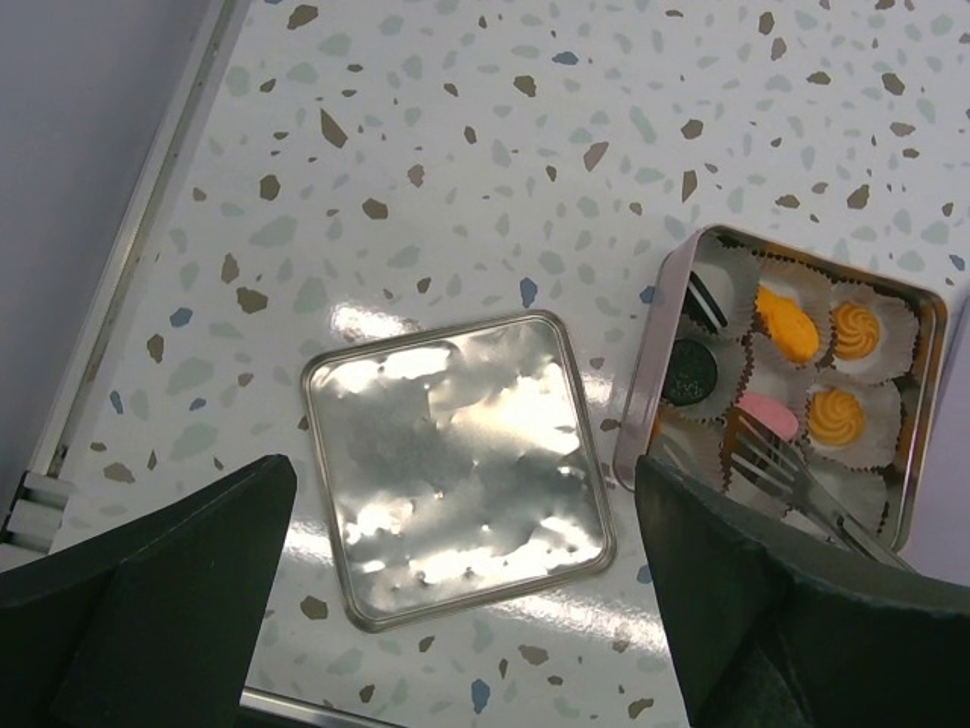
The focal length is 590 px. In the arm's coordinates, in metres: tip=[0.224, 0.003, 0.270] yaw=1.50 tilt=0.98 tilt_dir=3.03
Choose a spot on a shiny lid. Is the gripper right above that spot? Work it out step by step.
Shiny lid: pixel (456, 463)
Spot straight below the gripper: (453, 456)
Error right in the picture ≈ 0.002 m
Error up in the picture ≈ -0.005 m
Picture right, in the arm's axes = (cos(yaw), sin(yaw)) = (cos(1.50), sin(1.50)) = (0.071, 0.997)
Picture up, in the arm's axes = (-sin(yaw), cos(yaw)) = (-0.997, 0.071)
Move = error right × picture right + error up × picture up = 0.002 × (0.071, 0.997) + (-0.005) × (-0.997, 0.071) = (0.005, 0.002) m
Target = tip + move = (0.224, 0.003) + (0.005, 0.002) = (0.229, 0.005) m
Distance to move = √(0.005² + 0.002²) = 0.005 m
Lined up (within 0.02 m)? 0.005 < 0.02, so yes
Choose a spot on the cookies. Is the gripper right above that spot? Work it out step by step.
Cookies: pixel (787, 322)
Spot straight below the gripper: (453, 456)
Error right in the picture ≈ 0.229 m
Error up in the picture ≈ 0.091 m
Picture right, in the arm's axes = (cos(yaw), sin(yaw)) = (cos(1.50), sin(1.50)) = (0.071, 0.997)
Picture up, in the arm's axes = (-sin(yaw), cos(yaw)) = (-0.997, 0.071)
Move = error right × picture right + error up × picture up = 0.229 × (0.071, 0.997) + 0.091 × (-0.997, 0.071) = (-0.074, 0.235) m
Target = tip + move = (0.224, 0.003) + (-0.074, 0.235) = (0.150, 0.238) m
Distance to move = √((-0.074)² + 0.235²) = 0.246 m
Lined up (within 0.02 m)? 0.246 ≥ 0.02, so no
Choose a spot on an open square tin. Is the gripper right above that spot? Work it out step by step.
Open square tin: pixel (644, 395)
Spot straight below the gripper: (453, 456)
Error right in the picture ≈ 0.125 m
Error up in the picture ≈ 0.040 m
Picture right, in the arm's axes = (cos(yaw), sin(yaw)) = (cos(1.50), sin(1.50)) = (0.071, 0.997)
Picture up, in the arm's axes = (-sin(yaw), cos(yaw)) = (-0.997, 0.071)
Move = error right × picture right + error up × picture up = 0.125 × (0.071, 0.997) + 0.040 × (-0.997, 0.071) = (-0.031, 0.127) m
Target = tip + move = (0.224, 0.003) + (-0.031, 0.127) = (0.193, 0.130) m
Distance to move = √((-0.031)² + 0.127²) = 0.131 m
Lined up (within 0.02 m)? 0.131 ≥ 0.02, so no
